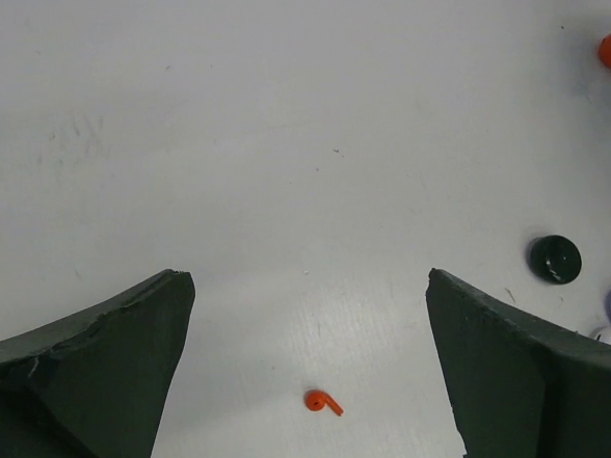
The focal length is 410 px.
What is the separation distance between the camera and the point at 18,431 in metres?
0.07

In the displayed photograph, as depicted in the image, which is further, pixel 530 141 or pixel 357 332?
pixel 530 141

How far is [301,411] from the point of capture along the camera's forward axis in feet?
1.07

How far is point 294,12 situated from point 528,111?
0.907 ft

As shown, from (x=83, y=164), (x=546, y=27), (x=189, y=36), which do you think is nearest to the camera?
(x=83, y=164)

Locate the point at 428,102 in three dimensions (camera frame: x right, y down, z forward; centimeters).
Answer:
(12.9, -13.2, 42.4)

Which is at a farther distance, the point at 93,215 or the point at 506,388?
the point at 93,215

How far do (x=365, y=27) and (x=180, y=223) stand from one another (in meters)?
0.28

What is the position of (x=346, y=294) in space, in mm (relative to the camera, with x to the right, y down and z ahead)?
(36, 57, 357)

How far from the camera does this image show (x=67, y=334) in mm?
84

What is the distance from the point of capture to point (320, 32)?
1.375 feet

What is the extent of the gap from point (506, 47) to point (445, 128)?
14.3 cm

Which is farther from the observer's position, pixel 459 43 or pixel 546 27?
pixel 546 27

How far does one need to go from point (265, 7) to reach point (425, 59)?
178mm

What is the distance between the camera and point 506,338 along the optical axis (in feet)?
0.28

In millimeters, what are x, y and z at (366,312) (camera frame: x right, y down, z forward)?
(53, 73, 357)

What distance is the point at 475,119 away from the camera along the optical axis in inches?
16.93

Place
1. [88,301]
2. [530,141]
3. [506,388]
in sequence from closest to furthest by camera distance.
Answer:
[506,388]
[88,301]
[530,141]

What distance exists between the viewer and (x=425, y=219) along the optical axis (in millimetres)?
390

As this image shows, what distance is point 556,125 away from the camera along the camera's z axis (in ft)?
1.48

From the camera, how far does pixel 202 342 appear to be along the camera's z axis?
325mm

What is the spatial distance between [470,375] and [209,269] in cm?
26.4

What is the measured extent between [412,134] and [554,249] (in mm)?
177
